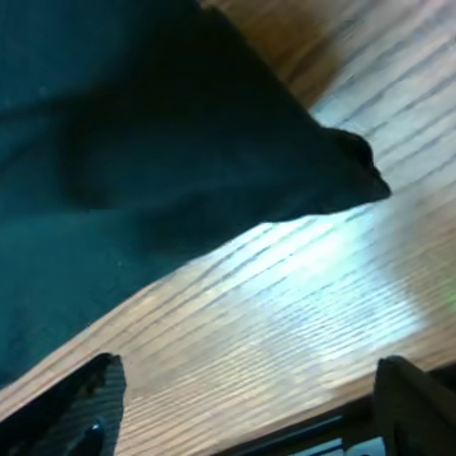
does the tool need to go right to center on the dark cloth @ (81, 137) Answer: no
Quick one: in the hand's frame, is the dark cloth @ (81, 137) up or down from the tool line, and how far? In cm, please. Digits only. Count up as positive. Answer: 3.9
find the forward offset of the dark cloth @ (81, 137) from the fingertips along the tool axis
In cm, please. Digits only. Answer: 7.5
